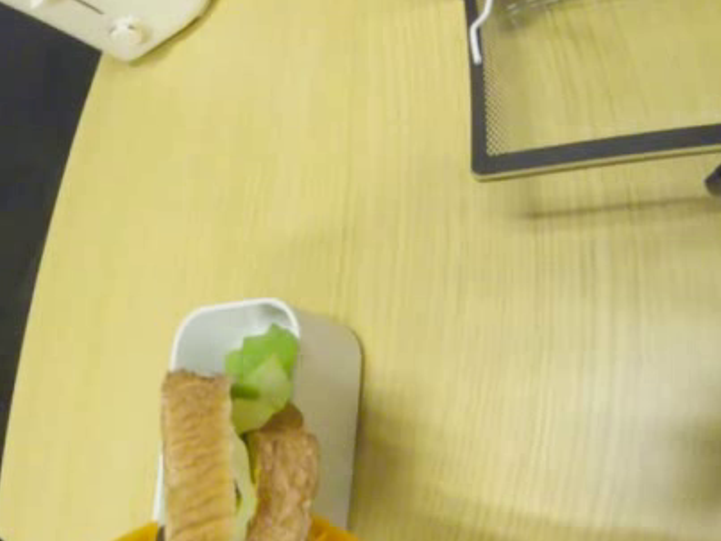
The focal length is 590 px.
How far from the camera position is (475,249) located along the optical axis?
0.241 metres

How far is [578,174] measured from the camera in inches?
8.85

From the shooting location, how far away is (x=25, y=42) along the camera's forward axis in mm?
695

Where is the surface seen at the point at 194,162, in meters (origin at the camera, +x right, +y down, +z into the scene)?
(-0.112, -0.088, 0.389)

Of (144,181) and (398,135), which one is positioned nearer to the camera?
(398,135)

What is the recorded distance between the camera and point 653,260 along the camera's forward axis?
195 millimetres

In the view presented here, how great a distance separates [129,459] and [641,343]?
0.287m

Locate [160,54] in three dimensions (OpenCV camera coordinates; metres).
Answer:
(-0.170, -0.228, 0.476)

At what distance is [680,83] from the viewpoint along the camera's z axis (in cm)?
20.6

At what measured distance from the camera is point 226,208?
348 millimetres

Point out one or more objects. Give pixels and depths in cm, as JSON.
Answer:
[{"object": "toasted lettuce sandwich", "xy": [235, 534], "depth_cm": 11.1}, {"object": "small white tray", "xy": [331, 371], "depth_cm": 23.0}, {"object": "pale wooden bench", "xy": [591, 353], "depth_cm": 19.7}]

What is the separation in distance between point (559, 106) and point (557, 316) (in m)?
0.105

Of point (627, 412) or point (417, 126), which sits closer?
point (627, 412)

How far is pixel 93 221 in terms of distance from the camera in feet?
1.483

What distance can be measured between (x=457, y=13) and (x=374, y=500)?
0.279m

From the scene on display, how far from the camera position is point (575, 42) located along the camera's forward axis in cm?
24.3

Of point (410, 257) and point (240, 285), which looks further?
point (240, 285)

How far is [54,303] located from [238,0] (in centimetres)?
33.3
